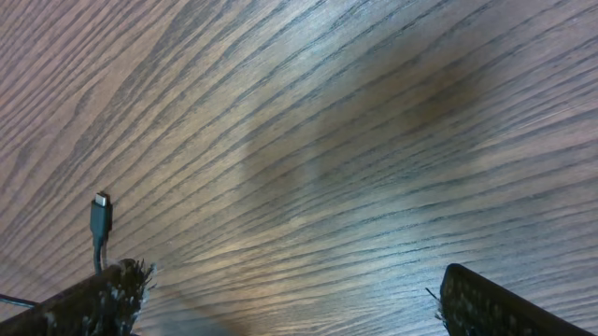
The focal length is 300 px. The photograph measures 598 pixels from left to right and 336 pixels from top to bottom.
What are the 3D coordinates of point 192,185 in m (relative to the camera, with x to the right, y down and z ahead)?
(-0.060, 0.011, 0.177)

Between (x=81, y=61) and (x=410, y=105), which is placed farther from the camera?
(x=81, y=61)

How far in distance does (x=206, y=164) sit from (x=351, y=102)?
0.087m

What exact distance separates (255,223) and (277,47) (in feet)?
0.315

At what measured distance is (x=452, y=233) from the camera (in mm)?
146

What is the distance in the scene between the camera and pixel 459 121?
0.421 ft

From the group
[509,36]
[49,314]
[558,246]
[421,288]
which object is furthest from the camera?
[421,288]

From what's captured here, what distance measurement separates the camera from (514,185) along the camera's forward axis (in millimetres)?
131

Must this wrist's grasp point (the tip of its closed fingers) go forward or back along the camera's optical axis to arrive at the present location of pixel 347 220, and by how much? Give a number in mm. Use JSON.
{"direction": "forward", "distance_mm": 64}

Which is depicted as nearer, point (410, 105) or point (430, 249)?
point (410, 105)

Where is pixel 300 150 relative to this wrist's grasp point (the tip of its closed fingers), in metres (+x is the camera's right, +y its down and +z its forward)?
(0.002, -0.043, 0.057)

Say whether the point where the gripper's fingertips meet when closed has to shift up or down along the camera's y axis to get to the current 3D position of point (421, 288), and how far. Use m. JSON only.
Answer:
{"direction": "down", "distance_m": 0.031}

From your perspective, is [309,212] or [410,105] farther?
[309,212]

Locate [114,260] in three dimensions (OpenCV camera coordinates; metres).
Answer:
(-0.133, 0.069, 0.220)

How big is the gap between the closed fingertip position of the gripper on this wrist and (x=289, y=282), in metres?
0.096

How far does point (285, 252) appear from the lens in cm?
17.7

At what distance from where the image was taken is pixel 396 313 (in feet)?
0.562

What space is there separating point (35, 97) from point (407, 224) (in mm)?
231

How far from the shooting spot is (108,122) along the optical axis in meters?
0.177

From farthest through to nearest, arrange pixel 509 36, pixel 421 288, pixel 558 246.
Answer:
pixel 421 288
pixel 558 246
pixel 509 36

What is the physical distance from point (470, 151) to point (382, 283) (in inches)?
3.31

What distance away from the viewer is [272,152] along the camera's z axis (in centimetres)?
15.6

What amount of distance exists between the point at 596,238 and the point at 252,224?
162mm

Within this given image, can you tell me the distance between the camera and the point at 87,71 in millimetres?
169

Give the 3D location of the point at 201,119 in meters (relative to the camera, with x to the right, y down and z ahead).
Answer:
(-0.050, -0.025, 0.160)

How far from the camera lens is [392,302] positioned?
170 millimetres

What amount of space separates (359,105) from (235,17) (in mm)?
69
